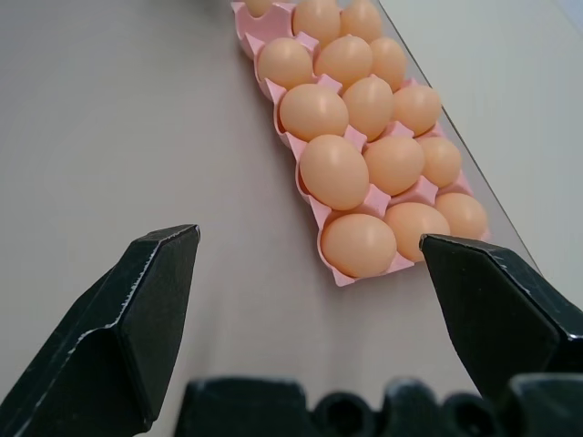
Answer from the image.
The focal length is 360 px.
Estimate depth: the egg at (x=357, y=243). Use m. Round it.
0.21 m.

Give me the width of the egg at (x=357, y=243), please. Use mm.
44 mm.

